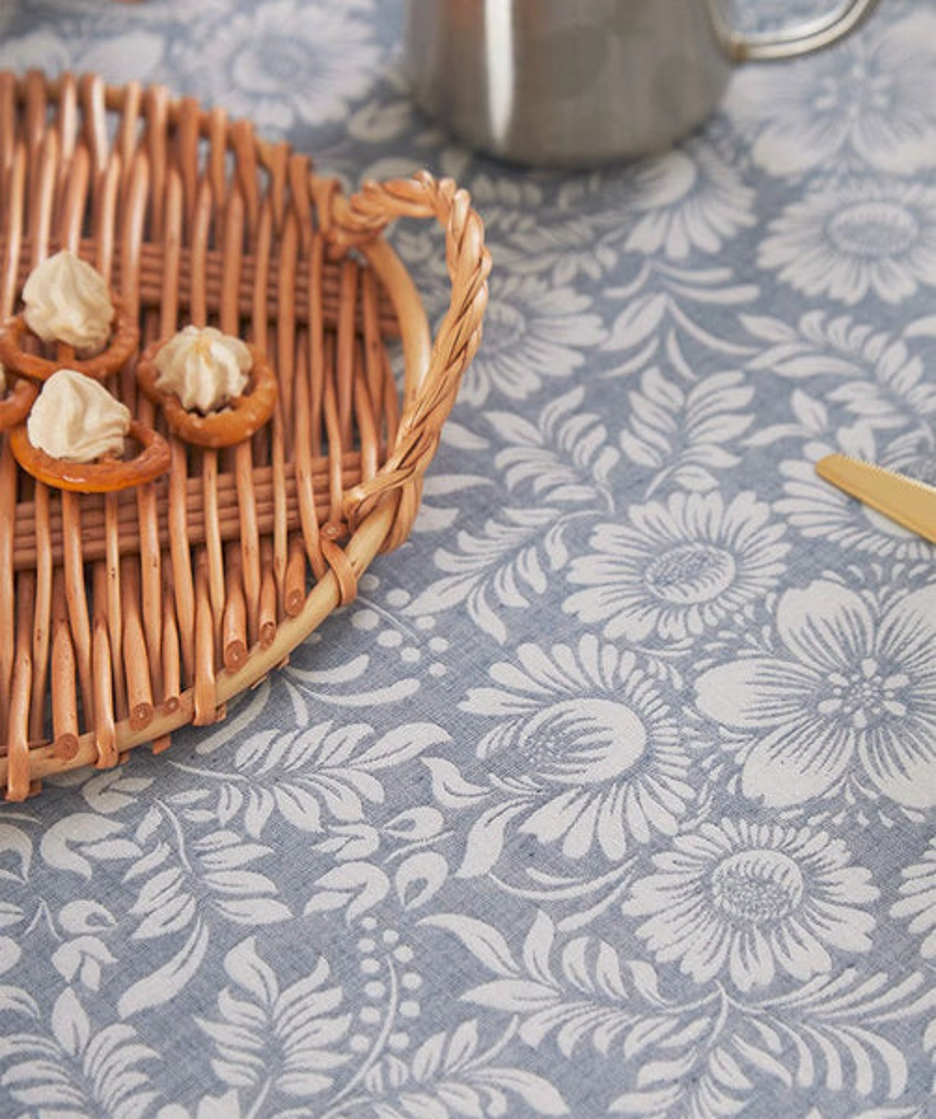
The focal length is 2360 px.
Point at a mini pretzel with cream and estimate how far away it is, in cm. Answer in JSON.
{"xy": [84, 439], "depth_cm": 71.1}
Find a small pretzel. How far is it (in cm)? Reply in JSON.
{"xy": [94, 470], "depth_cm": 70.9}
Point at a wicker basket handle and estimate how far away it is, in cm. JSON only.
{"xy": [448, 336], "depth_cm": 68.4}
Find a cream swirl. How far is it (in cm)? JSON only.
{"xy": [68, 303], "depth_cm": 73.7}
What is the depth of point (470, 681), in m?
0.704
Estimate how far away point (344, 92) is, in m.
0.881
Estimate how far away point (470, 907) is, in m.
0.659
